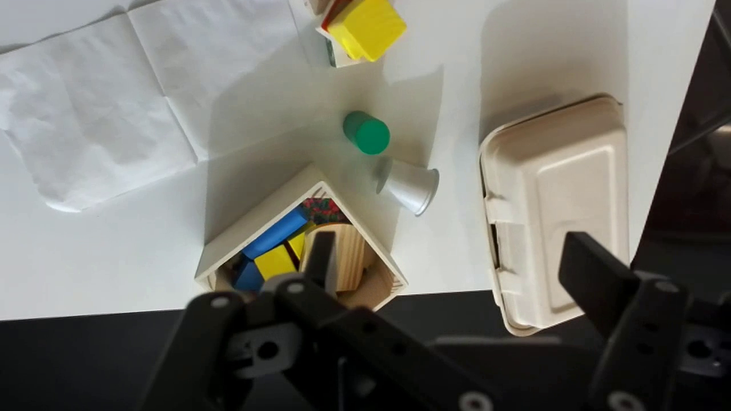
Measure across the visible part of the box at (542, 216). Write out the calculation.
True span ≈ 13.1 cm
Edges: (487, 222), (627, 209)
Apparent span = √((627 - 487)² + (222 - 209)²) = 141 px
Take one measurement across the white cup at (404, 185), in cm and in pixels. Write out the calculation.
True span ≈ 3.6 cm
Edges: (396, 201), (415, 166)
Apparent span = √((415 - 396)² + (201 - 166)²) = 40 px
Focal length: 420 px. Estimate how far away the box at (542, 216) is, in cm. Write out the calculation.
Distance = focal length × true span / apparent span = 420 × 13.1 / 141 = 39.0 cm
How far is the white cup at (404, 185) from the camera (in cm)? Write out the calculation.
Distance = focal length × true span / apparent span = 420 × 3.6 / 40 = 37.8 cm
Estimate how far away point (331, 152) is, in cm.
39.1
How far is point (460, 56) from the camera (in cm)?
38.9
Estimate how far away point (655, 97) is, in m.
0.457
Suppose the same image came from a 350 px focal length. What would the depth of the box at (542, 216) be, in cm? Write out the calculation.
Distance = focal length × true span / apparent span = 350 × 13.1 / 141 = 32.5 cm
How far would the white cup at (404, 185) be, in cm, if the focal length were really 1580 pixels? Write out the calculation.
Distance = focal length × true span / apparent span = 1580 × 3.6 / 40 = 142.2 cm
